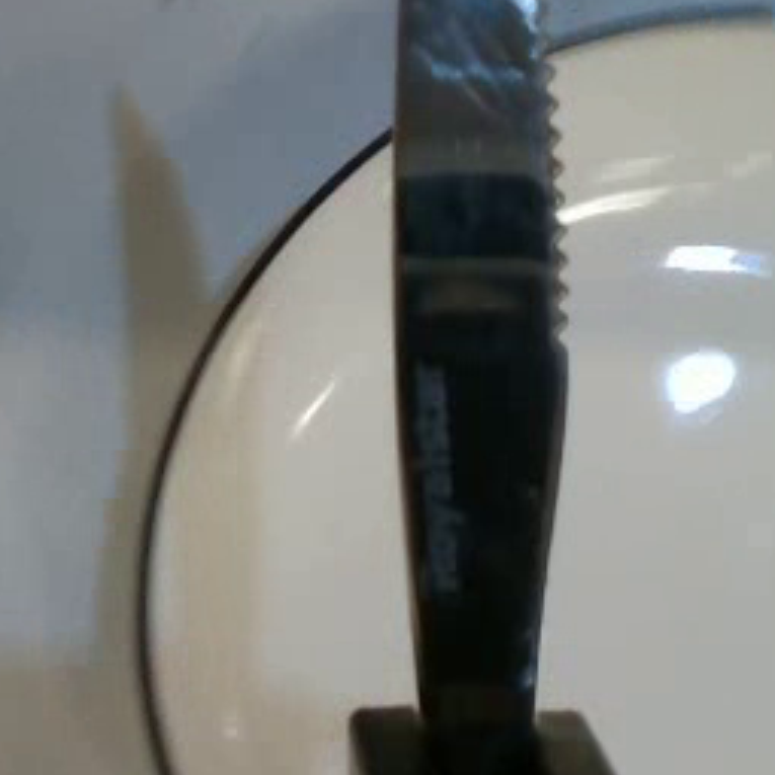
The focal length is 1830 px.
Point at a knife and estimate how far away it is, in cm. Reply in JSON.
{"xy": [481, 354], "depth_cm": 16.2}
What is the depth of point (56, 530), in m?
0.329
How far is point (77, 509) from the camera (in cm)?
32.9
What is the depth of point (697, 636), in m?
0.321
